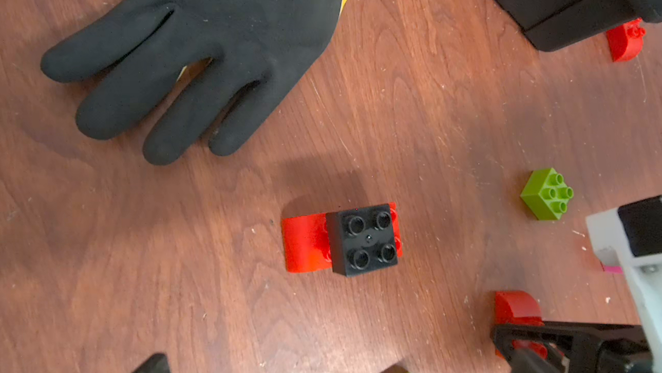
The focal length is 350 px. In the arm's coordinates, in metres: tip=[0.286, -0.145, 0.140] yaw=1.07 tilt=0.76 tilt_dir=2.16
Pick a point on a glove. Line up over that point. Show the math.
Glove: pixel (240, 5)
Where the gripper would land: (259, 292)
Error right in the picture ≈ -0.022 m
Error up in the picture ≈ 0.166 m
Picture right, in the arm's axes = (cos(yaw), sin(yaw)) = (cos(1.07), sin(1.07)) = (0.480, 0.877)
Picture up, in the arm's axes = (-sin(yaw), cos(yaw)) = (-0.877, 0.480)
Move = error right × picture right + error up × picture up = -0.022 × (0.480, 0.877) + 0.166 × (-0.877, 0.480) = (-0.156, 0.060) m
Goal = tip + move = (0.286, -0.145) + (-0.156, 0.060) = (0.130, -0.085) m
Length of the move = √((-0.156)² + 0.060²) = 0.167 m
Lined up to begin with (within 0.02 m)? 0.167 ≥ 0.02, so no
